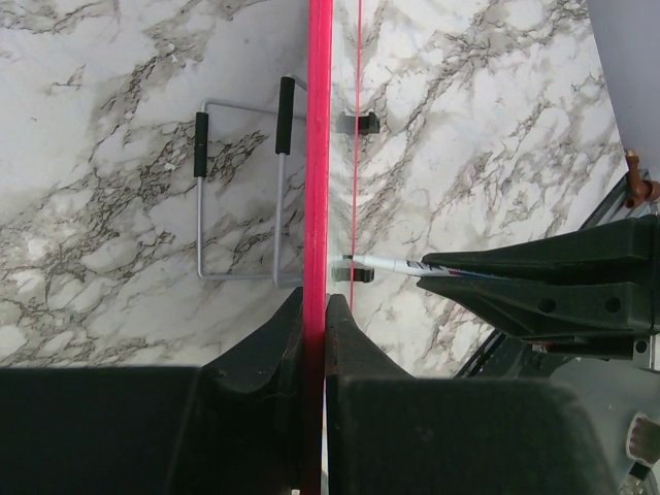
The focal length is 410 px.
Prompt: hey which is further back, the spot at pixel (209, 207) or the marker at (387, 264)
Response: the spot at pixel (209, 207)

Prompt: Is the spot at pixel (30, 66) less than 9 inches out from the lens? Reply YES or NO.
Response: NO

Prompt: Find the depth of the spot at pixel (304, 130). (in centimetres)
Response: 38.8 centimetres

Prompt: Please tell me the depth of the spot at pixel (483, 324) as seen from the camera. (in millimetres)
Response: 545 millimetres

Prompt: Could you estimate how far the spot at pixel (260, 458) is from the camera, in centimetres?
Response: 6.0 centimetres

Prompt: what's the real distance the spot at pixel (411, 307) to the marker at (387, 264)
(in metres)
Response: 0.218 metres

